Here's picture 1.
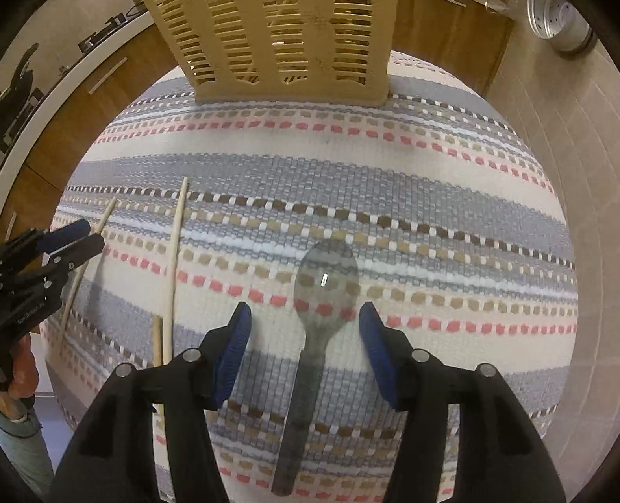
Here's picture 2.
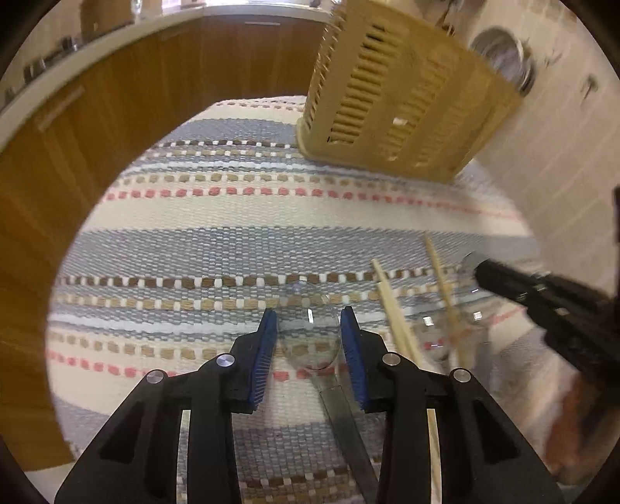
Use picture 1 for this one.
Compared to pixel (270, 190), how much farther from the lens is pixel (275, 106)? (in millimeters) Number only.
23
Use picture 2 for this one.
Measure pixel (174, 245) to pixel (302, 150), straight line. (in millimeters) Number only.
131
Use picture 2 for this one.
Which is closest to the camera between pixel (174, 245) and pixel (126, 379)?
pixel (126, 379)
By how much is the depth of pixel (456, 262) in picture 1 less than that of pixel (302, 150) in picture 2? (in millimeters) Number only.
65
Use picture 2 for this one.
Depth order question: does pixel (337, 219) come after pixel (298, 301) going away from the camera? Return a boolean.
True
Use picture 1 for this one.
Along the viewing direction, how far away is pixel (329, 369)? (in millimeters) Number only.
119
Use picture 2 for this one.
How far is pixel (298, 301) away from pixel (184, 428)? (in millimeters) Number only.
101
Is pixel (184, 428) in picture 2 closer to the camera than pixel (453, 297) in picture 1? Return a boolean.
True
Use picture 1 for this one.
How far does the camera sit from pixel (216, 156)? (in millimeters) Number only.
165
